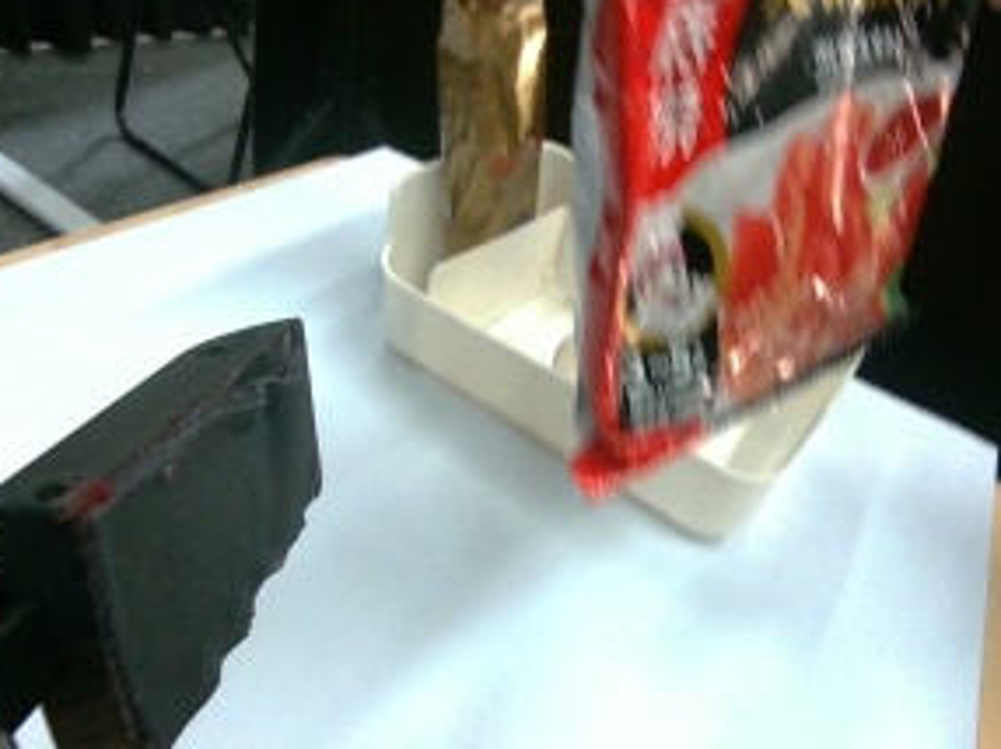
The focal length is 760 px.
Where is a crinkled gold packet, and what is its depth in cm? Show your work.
Position in the image: (491, 96)
Edges: (438, 112), (539, 117)
Size in the image = √((539 - 438)² + (117 - 112)²) = 101 px
Actual size ≈ 5.4 cm
Distance from the camera = focal length · actual size / size in the image = 760 · 5.4 / 101 = 40.6 cm
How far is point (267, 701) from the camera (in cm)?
24.8
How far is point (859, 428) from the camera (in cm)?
46.9
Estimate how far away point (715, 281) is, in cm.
19.5
